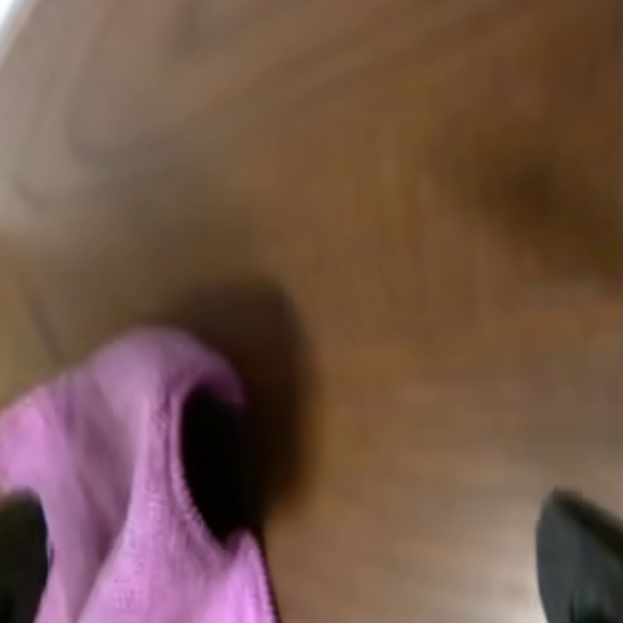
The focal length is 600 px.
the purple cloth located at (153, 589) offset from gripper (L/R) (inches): left: 1.6
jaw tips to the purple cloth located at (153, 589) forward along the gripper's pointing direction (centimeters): 6.0
